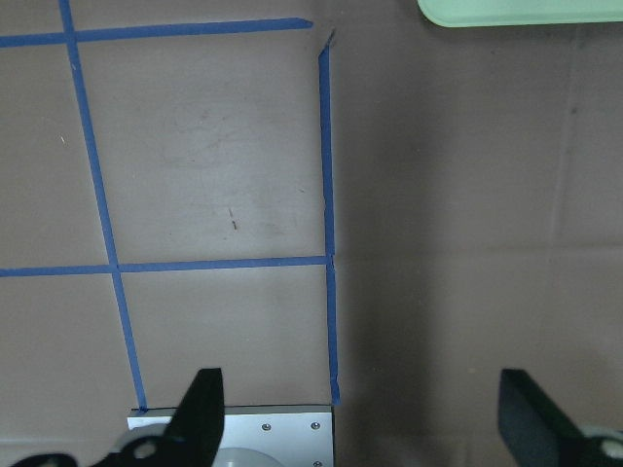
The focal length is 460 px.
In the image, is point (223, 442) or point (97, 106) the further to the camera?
point (223, 442)

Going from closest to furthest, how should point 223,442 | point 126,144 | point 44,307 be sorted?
point 126,144 → point 44,307 → point 223,442

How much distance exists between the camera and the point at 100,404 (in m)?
0.573

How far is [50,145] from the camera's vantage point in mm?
466

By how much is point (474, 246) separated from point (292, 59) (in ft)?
0.897

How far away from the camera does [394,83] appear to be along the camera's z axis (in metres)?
0.444

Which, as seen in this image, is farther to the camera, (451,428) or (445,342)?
(451,428)

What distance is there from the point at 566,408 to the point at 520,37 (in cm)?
44.0

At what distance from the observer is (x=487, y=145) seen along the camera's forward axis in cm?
46.2

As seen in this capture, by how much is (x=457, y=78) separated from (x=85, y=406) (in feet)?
1.910

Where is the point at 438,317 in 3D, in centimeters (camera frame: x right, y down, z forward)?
(13.7, 9.9, 52.6)

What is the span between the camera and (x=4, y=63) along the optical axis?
17.32 inches

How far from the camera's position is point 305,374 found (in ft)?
1.813

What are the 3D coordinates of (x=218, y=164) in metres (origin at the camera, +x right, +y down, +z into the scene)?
(-0.105, -0.070, 0.471)

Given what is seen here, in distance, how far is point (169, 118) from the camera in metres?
0.456

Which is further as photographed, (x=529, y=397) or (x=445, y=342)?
(x=445, y=342)

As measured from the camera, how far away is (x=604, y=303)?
0.517m

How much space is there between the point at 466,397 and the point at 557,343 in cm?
12.5

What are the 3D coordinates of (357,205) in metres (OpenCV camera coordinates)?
(0.040, -0.028, 0.484)

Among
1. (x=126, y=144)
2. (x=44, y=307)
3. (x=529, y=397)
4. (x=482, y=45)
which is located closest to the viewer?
(x=529, y=397)

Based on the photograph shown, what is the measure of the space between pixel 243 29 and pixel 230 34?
14 mm

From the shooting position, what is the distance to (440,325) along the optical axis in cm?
52.9

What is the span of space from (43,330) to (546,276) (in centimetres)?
58.7
